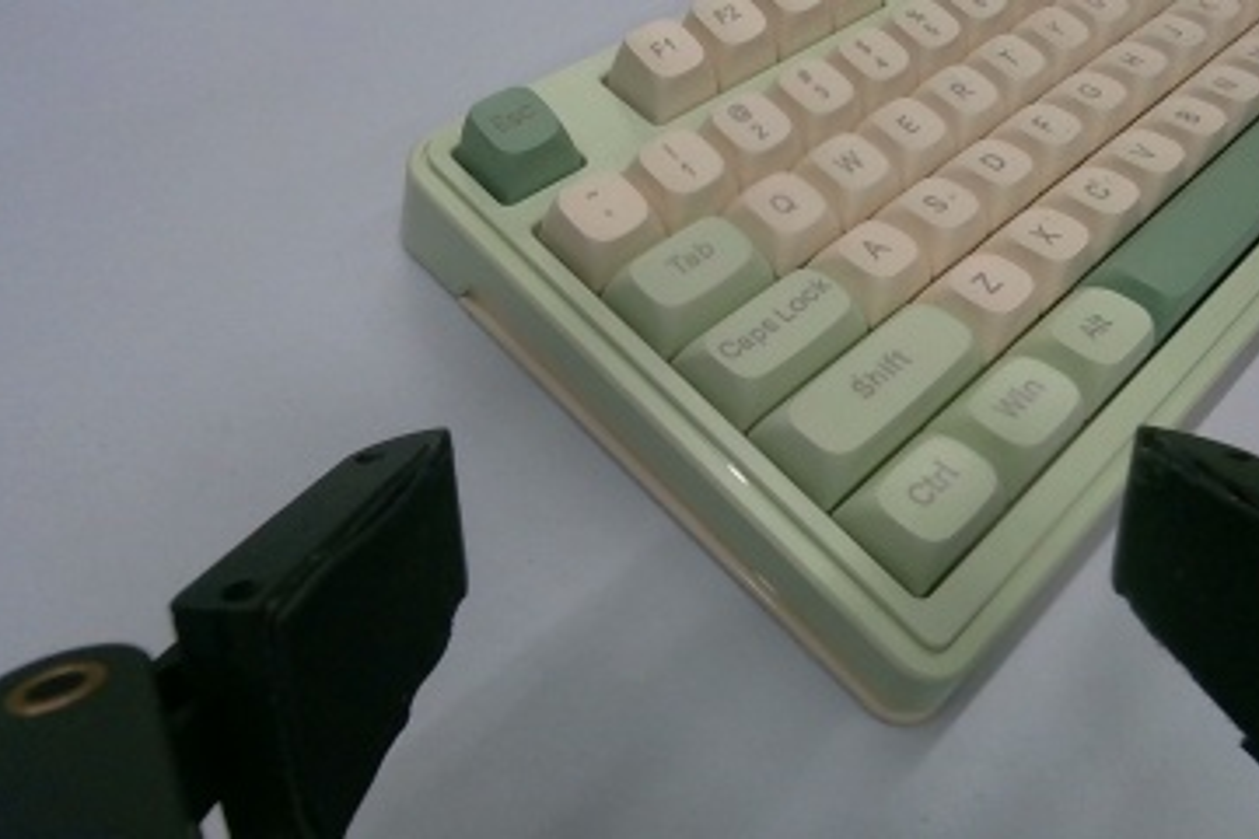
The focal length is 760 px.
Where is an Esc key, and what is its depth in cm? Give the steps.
Pixel: (515, 145)
Edges: (480, 183), (550, 114)
Apparent size = √((550 - 480)² + (183 - 114)²) = 98 px
True size ≈ 1.9 cm
Distance = focal length · true size / apparent size = 760 · 1.9 / 98 = 14.7 cm
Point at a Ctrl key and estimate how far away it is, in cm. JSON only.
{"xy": [928, 484], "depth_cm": 11.5}
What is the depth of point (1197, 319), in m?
0.141
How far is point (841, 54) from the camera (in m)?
0.165
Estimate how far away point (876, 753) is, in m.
0.119
